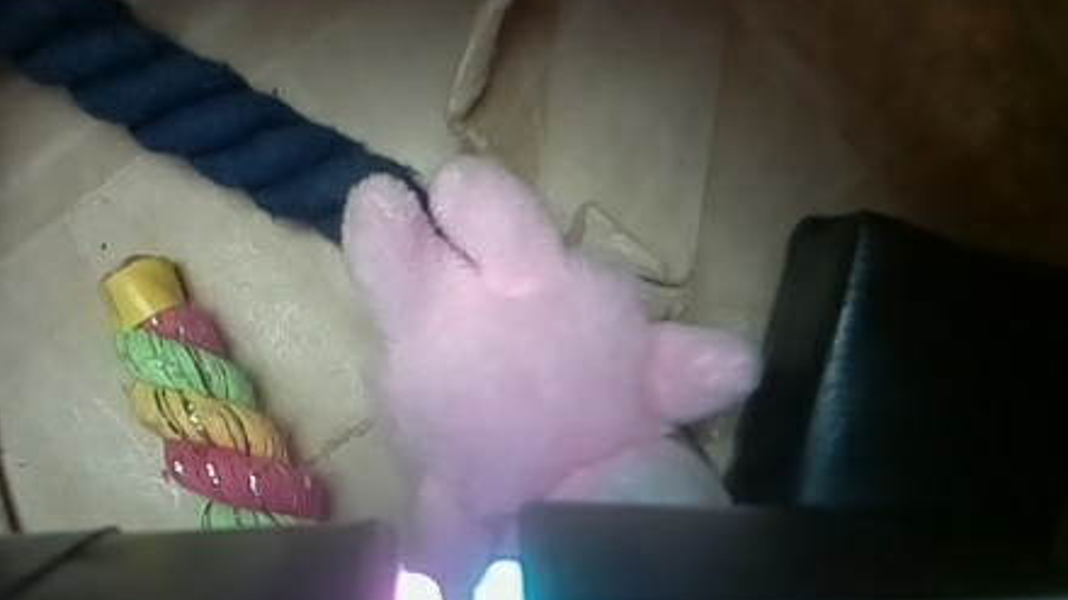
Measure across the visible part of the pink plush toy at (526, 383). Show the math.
Actual size ≈ 5.1 cm
Endpoints: (385, 412), (739, 340)
Size in the image = √((739 − 385)² + (412 − 340)²) = 361 px
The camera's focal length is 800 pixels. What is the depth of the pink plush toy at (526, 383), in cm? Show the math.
Distance from the camera = focal length × actual size ÷ size in the image = 800 × 5.1 ÷ 361 = 11.3 cm
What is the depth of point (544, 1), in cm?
13.6
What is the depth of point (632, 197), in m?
0.13
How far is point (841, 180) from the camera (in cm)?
13.1
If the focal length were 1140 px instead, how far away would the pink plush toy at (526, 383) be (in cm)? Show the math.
Distance from the camera = focal length × actual size ÷ size in the image = 1140 × 5.1 ÷ 361 = 16.1 cm
